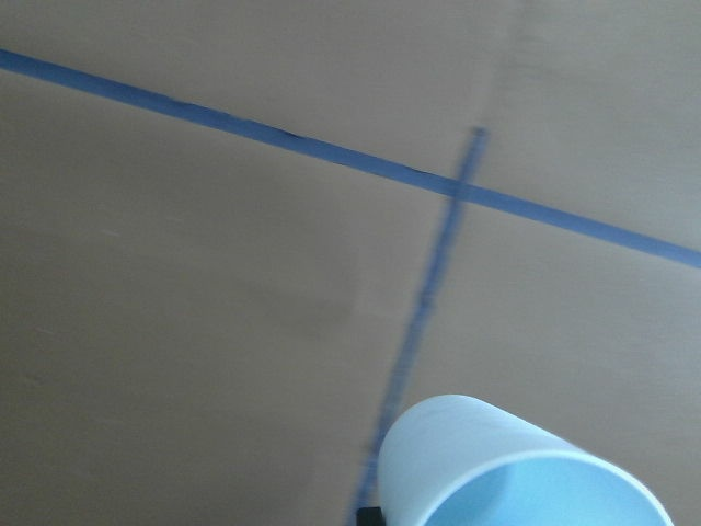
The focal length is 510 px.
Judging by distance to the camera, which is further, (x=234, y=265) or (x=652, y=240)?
(x=652, y=240)

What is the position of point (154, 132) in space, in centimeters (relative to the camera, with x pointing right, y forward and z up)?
(-10.2, 26.6, 7.0)

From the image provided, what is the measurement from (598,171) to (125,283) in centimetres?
27.4

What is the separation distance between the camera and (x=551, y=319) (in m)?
0.30

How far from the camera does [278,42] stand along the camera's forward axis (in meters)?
0.27

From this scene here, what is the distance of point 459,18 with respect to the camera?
11.17 inches

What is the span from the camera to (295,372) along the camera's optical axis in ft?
0.92

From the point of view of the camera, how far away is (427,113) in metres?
0.28

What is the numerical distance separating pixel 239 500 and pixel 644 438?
24.6 centimetres

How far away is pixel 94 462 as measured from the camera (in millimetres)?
270

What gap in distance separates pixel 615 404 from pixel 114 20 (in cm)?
35.5

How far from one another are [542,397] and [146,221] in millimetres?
245

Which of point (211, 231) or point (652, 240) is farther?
point (652, 240)

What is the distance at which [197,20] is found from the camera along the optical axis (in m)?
0.27

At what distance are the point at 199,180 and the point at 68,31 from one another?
3.87 inches

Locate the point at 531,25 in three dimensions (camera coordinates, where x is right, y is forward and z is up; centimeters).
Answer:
(10.3, 28.9, 13.7)

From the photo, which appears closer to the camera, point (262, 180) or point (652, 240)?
point (262, 180)

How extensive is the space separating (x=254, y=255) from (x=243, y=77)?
0.311 feet

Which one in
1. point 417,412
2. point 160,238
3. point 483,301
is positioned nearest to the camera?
point 417,412

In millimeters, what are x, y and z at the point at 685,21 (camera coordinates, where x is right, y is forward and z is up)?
(200, 302, 146)

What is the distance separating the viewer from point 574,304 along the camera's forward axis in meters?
0.30

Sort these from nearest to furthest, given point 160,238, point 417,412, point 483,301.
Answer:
point 417,412, point 160,238, point 483,301

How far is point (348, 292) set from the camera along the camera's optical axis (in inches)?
11.14
